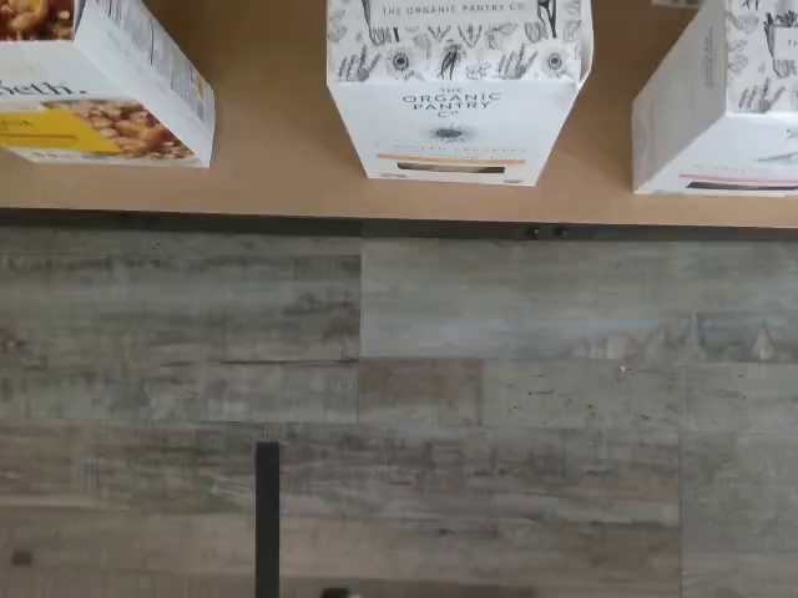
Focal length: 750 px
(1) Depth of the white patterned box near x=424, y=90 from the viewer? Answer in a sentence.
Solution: That's 362 mm.
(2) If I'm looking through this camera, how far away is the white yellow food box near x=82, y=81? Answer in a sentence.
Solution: It's about 382 mm away.
